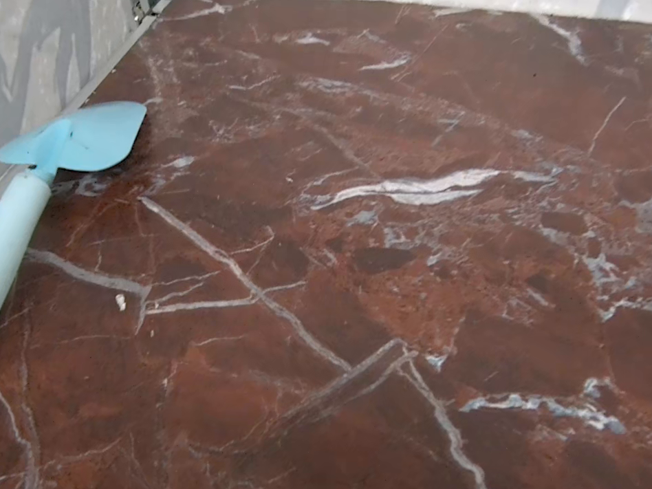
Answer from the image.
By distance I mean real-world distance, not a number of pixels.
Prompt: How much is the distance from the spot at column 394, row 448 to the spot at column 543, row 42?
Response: approx. 28.3 cm

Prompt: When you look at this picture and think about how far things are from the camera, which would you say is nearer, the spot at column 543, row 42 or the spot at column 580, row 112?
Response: the spot at column 580, row 112

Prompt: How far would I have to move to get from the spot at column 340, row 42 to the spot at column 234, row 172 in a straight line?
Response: approx. 14.1 cm

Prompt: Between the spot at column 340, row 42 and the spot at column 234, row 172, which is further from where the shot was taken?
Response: the spot at column 340, row 42

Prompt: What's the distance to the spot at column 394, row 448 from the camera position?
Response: approx. 16.8 cm

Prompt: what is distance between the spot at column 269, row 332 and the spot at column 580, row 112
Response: approx. 22.1 cm

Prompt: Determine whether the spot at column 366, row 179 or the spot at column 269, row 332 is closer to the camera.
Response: the spot at column 269, row 332

